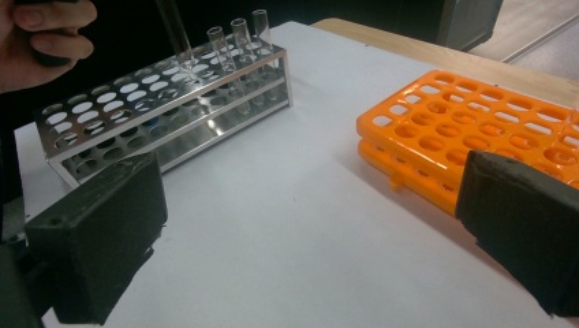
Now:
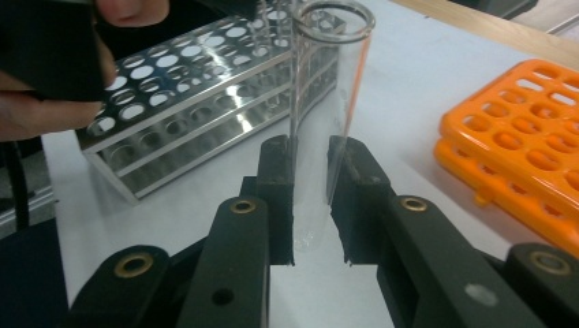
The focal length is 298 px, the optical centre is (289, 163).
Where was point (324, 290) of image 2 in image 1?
[258, 268]
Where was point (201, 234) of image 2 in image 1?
hidden
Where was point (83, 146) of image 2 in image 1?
[48, 156]
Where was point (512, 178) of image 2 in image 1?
[410, 160]
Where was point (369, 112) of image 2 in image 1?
[311, 124]
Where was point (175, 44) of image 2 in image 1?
[138, 74]
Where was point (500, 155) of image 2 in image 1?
[399, 142]
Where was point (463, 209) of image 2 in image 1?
[383, 195]
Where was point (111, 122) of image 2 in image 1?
[75, 136]
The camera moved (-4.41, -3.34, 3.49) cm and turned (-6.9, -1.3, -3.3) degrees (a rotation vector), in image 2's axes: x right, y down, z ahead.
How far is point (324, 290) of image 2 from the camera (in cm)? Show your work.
Same point in image 1: (258, 268)
Lens distortion: small
Corrected for the turn = (258, 268) rotated by (6.9, 1.3, 3.3) degrees = (261, 227)
Shift in x = 261 - 324 = -63 px
Pixels from centre = 261 - 289 = -28 px
Depth = (focal length * move right - pixels from centre * move ahead) / shift = (298 * (-4.41) - (-28) * 3.49) / (-63) = (-1314.18 - (-97.72)) / (-63) = -1216.46 / (-63) = 19.3 cm
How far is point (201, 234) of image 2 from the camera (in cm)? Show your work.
Same point in image 1: hidden, so can't triangulate
Depth by eye ~ 23.0 cm
